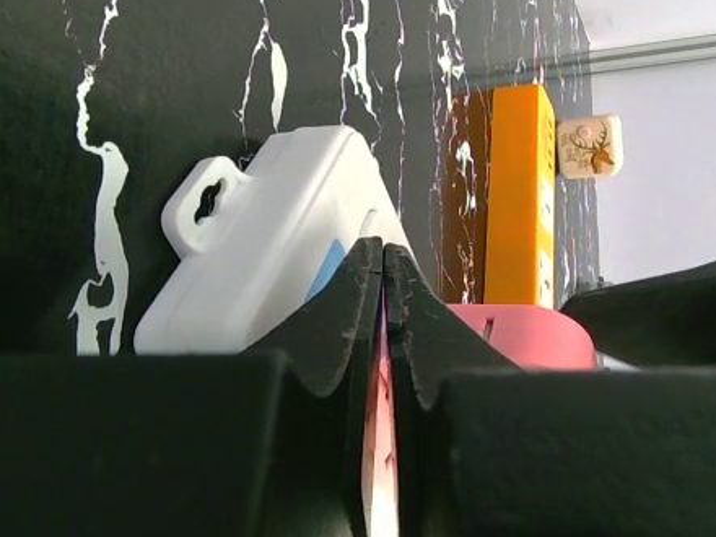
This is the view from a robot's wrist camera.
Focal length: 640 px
Which direction, left or right, aligns the end effector with the orange power strip?
right

How far is it, along the gripper's heading, from the fingertips to the orange power strip? Round it.
roughly 0.15 m

